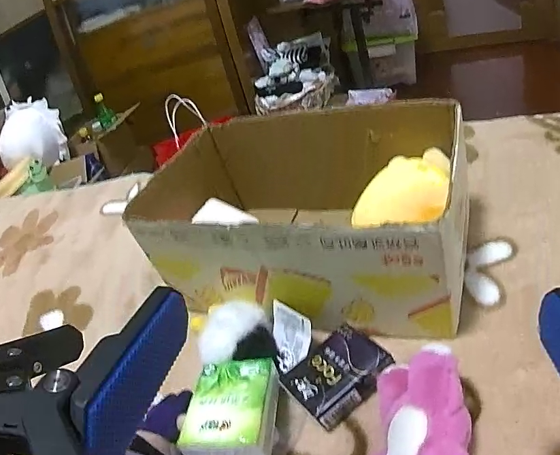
distant one of the pink plush at (424, 447), the green tissue pack at (228, 411)	green tissue pack
the yellow plush at (405, 190) distance to camera (m)	0.304
line length the black packet at (337, 367) to the yellow plush at (405, 190) (m)	0.139
the spot at (222, 34)/the open cardboard box at (311, 255) closer to camera	open cardboard box at (311, 255)
dist the pink plush at (424, 447) to the green tissue pack at (228, 411) (m)	0.115
the black packet at (337, 367) depth estimate (m)	0.258
